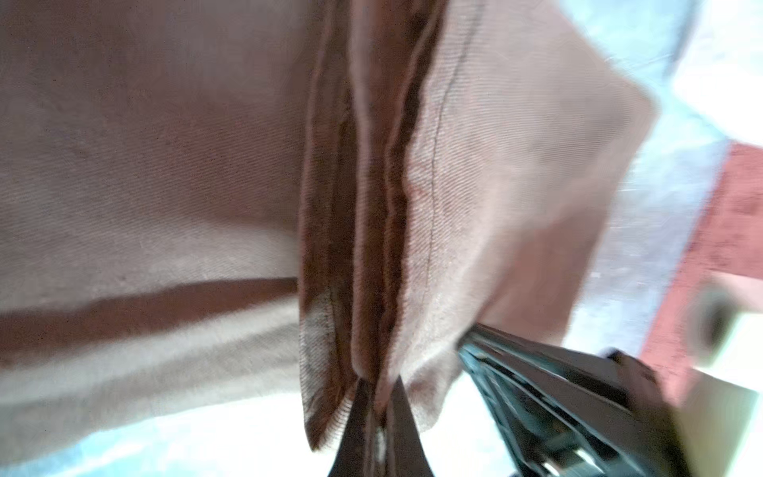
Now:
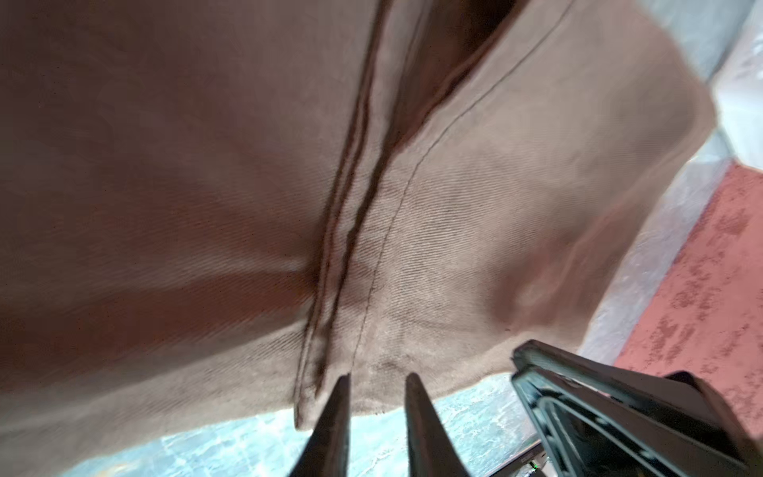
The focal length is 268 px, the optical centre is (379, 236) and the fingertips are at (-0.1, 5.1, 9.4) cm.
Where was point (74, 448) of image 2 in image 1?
[82, 420]
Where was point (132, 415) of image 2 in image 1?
[123, 397]
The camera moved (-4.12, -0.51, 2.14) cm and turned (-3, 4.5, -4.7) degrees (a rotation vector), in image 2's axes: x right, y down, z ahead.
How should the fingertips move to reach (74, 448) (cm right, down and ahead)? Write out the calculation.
Match in image 1: (82, 420)
Lens distortion: small
Corrected for the turn = (82, 420) rotated by (3, -4.5, 4.7) degrees = (27, 390)
Parallax in y = 390 - 448 = -58 px
Pixels from centre = 390 - 236 = 154 px
Depth = (focal length · move down - pixels from centre · move ahead) / parallax = (268 · (-0.51) - 154 · 2.14) / (-58) = (-136.68 - 329.56) / (-58) = -466.24 / (-58) = 8.0 cm
Right of the camera ≈ -9.1 cm
Down from the camera ≈ 6.0 cm
Offset = (right, down, depth) - fingertips = (-9.1, 6.0, 8.0) - (-0.1, 5.1, 9.4) = (-9.0, 0.9, -1.4) cm
Between the fingers? no
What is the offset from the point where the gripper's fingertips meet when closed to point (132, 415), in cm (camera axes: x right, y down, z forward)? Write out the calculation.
Match in image 1: (123, 397)
Lens distortion: small
Corrected for the turn = (123, 397) rotated by (3, -4.5, 4.7) degrees = (75, 368)
Parallax in x = 75 - 132 = -57 px
Pixels from centre = 75 - 379 = -304 px
Depth = (focal length · move right - pixels from centre · move ahead) / parallax = (268 · (-4.12) - (-304) · 2.14) / (-57) = (-1104.16 - (-650.56)) / (-57) = -453.6 / (-57) = 8.0 cm
Right of the camera ≈ -7.4 cm
Down from the camera ≈ 5.0 cm
Offset = (right, down, depth) - fingertips = (-7.4, 5.0, 8.0) - (-0.1, 5.1, 9.4) = (-7.3, -0.1, -1.4) cm
Between the fingers? no
